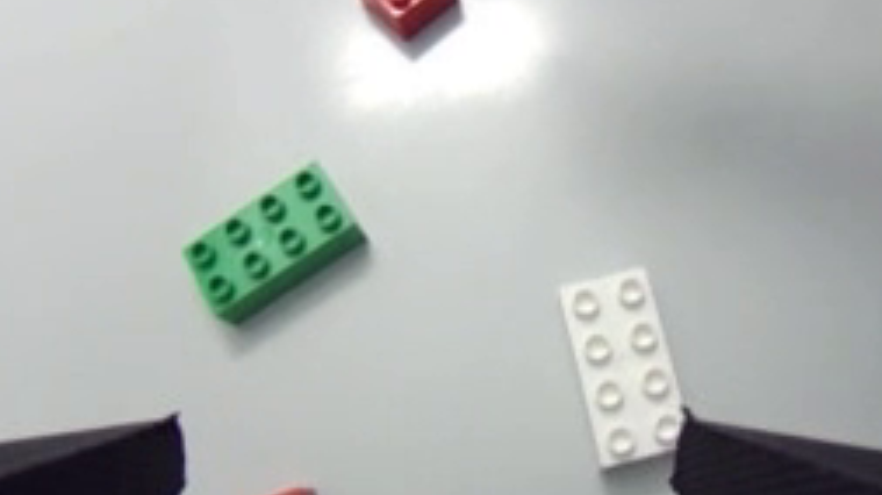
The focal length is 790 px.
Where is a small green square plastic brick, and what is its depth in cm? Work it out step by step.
Location: (294, 228)
Opposite edges: (199, 292), (339, 200)
Span in pixels = √((339 − 199)² + (292 − 200)²) = 168 px
True span ≈ 6.2 cm
Depth = focal length × true span ÷ span in pixels = 790 × 6.2 ÷ 168 = 29.2 cm
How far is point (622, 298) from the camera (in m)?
0.26
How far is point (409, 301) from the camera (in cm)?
29.3
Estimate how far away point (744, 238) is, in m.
0.28
